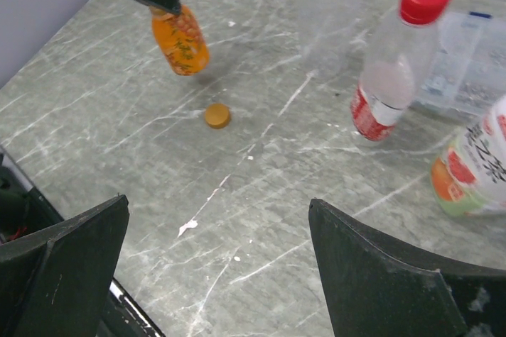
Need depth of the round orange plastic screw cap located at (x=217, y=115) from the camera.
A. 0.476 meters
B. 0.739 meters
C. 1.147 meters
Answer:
A
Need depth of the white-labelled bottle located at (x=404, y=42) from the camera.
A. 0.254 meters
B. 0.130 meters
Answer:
A
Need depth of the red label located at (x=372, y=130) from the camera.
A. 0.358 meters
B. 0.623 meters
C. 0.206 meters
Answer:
A
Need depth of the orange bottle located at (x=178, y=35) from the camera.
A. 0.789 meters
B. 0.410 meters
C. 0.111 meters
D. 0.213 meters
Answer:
B
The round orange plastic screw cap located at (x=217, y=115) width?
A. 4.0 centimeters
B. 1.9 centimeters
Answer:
A
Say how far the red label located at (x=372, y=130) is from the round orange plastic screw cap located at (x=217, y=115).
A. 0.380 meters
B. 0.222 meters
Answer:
B
